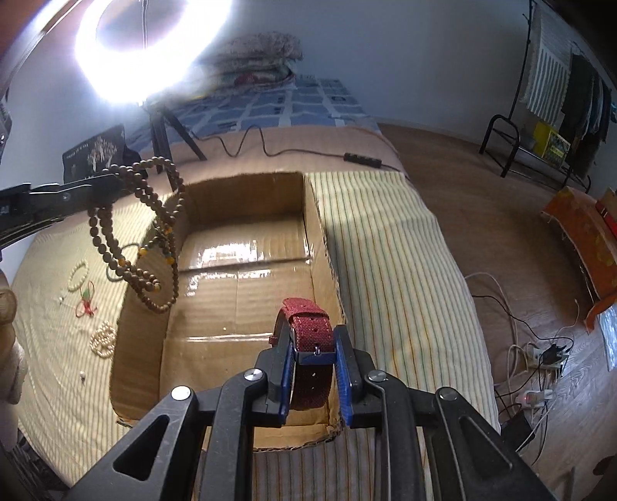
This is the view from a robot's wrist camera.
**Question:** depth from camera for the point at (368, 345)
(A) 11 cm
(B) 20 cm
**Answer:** (B) 20 cm

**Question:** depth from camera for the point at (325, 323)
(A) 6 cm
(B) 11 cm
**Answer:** (B) 11 cm

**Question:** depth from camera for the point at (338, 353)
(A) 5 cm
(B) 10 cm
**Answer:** (B) 10 cm

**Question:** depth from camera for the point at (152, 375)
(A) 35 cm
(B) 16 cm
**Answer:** (B) 16 cm

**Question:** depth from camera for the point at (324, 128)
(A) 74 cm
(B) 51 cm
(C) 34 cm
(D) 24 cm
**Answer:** (B) 51 cm

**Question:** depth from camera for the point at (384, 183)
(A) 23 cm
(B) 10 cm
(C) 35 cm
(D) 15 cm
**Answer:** (C) 35 cm

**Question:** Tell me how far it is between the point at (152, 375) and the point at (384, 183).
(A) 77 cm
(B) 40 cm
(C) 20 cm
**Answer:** (B) 40 cm

